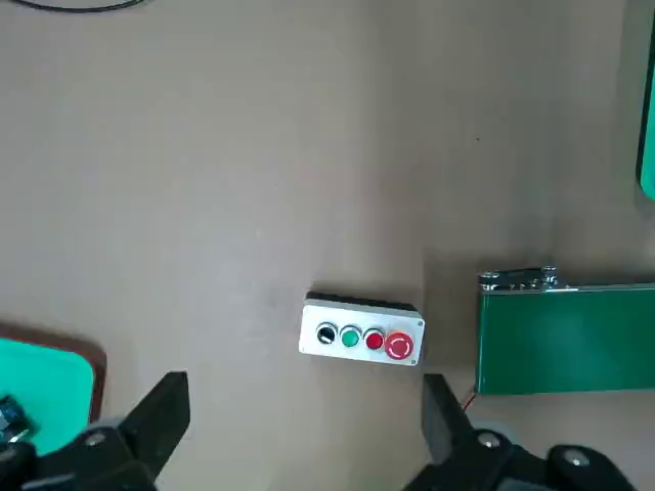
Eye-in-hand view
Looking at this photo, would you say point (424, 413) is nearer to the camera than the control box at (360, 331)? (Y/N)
Y
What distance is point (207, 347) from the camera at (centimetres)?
62 centimetres
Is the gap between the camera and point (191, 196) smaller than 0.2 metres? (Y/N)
N
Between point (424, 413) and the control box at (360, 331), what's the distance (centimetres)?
42 centimetres
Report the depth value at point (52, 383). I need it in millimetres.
617 millimetres
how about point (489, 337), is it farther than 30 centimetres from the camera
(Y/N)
Y
